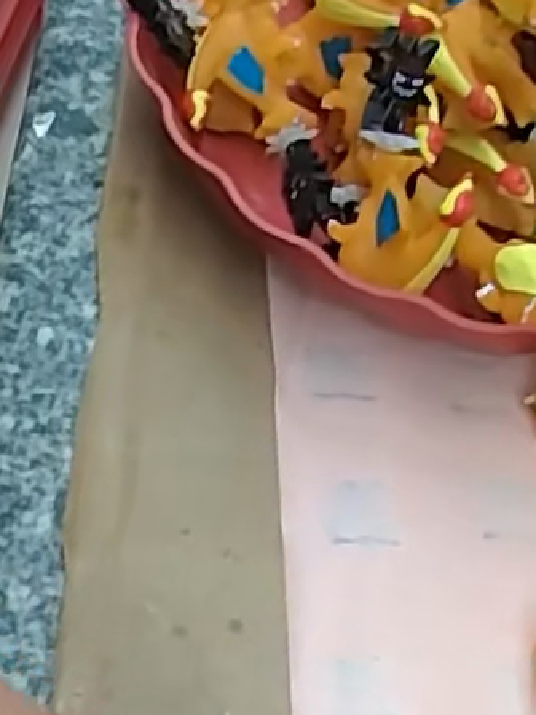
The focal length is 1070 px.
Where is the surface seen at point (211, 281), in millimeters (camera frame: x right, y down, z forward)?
(-18, -24, 333)

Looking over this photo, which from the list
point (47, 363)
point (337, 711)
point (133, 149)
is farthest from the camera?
point (133, 149)

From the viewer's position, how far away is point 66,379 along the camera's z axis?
32.1cm

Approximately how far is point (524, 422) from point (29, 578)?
0.150m

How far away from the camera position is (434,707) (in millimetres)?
278

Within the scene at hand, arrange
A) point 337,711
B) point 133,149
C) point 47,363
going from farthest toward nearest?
1. point 133,149
2. point 47,363
3. point 337,711

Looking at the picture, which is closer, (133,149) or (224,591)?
(224,591)

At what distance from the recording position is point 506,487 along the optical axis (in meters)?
0.312

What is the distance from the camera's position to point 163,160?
1.144ft

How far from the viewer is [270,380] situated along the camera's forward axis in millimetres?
318

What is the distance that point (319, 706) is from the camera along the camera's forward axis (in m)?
0.275

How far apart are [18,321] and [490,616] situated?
0.162 m

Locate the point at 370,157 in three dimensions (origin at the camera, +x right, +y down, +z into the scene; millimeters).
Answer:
(30, -59, 314)

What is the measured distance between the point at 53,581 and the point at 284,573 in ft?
0.204

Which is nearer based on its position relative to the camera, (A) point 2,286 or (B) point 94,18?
(A) point 2,286

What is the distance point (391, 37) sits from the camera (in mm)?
299

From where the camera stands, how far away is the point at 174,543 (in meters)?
0.293

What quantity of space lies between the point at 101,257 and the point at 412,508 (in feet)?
0.407

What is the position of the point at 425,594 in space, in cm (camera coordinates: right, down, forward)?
(4.3, 6.4, 29.3)

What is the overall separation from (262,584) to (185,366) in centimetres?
6.9

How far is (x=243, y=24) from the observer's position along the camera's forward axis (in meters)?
0.340

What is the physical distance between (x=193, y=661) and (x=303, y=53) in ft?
0.629

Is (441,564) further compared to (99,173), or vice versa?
(99,173)
